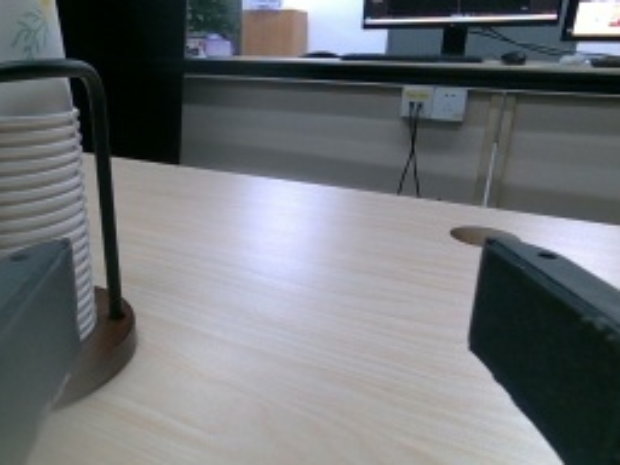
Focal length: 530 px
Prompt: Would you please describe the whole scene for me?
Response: Two dark gripper fingers reach in over a light wood-grain table, with a stack of pale, ribbed-looking cups in a holder with a dark metal frame and a brown base on the left. The table has a round hole in its surface toward the right. Behind it is another desk with monitors on top, and a white wall socket with dark cables plugged in is on the panel below.

Prompt: Work out how far the tabletop at (323, 345) is from the camera's viewpoint. Tell me briefly.
Response: Roughly 25.5 cm.

Prompt: What's the camera depth reading for the spot at (458, 325)? Answer in a sentence.
Response: Its depth is about 28.5 cm.

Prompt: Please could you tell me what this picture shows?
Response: The picture shows an office table with a holder of stacked cups on the left, a gripper's dark fingers in the foreground, and a desk with monitors in the background.

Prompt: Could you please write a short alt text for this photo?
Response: A stack of cups in a holder on a light wooden table in an office, seen between two dark gripper fingers.

